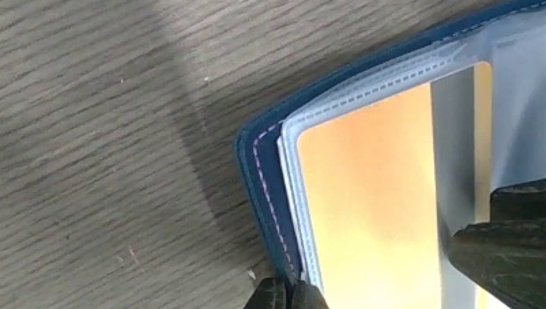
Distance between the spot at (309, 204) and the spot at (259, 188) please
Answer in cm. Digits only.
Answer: 1.5
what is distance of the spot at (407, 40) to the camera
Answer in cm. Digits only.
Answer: 14.6
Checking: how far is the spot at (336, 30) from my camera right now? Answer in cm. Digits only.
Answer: 14.0
